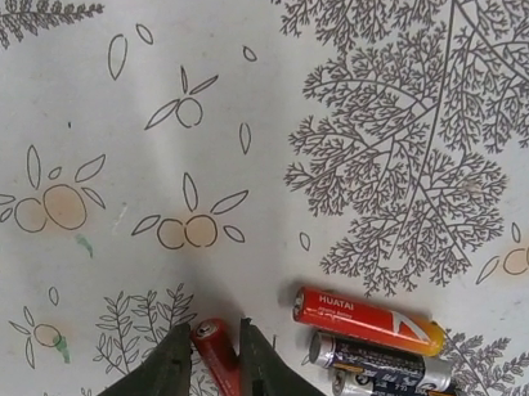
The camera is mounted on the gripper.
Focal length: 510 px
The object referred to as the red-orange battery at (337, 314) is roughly 4.4 cm long.
